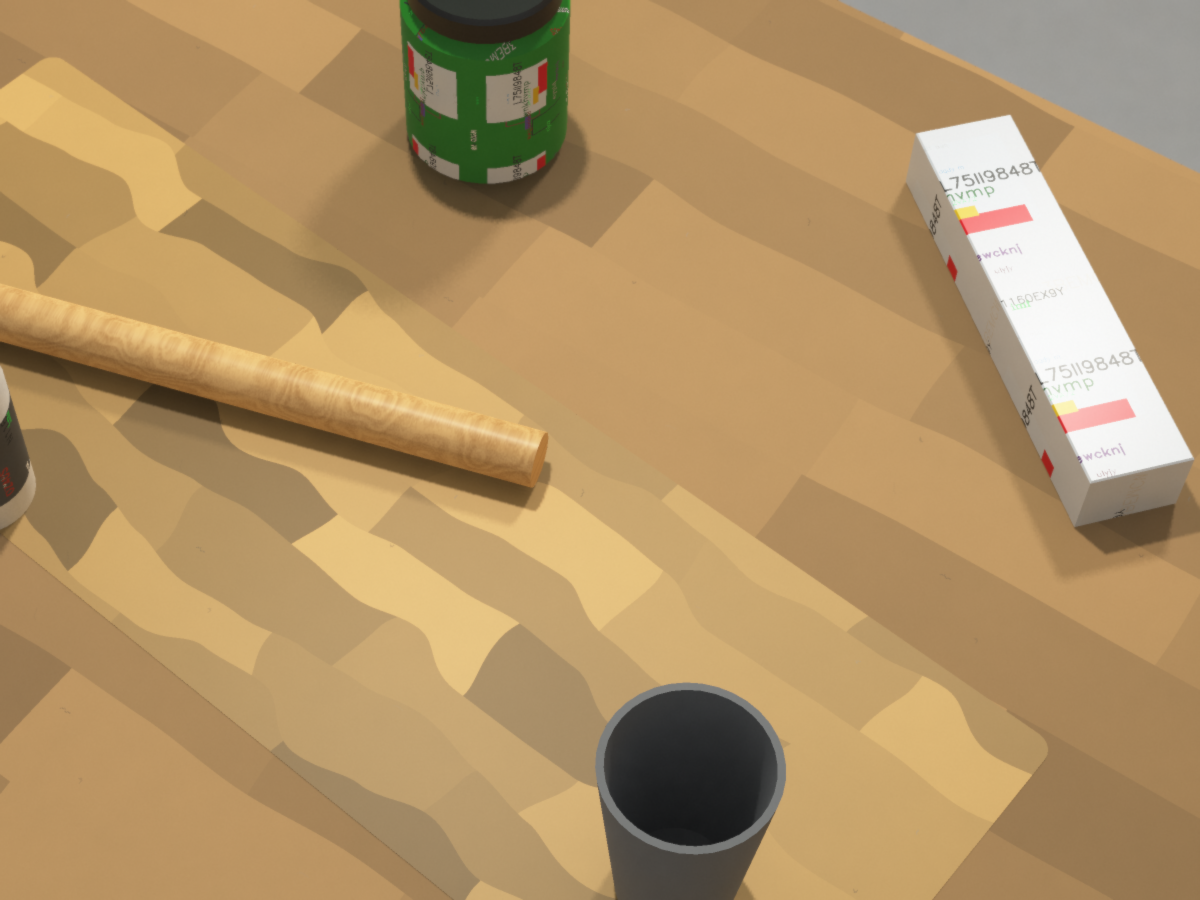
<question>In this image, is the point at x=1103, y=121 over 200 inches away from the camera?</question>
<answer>No.</answer>
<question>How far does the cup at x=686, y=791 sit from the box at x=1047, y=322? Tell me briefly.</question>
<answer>~11.1 inches</answer>
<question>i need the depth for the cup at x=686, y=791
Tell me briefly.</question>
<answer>Roughly 33.9 inches.</answer>
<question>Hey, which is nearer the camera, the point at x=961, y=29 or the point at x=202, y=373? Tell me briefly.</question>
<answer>the point at x=202, y=373</answer>
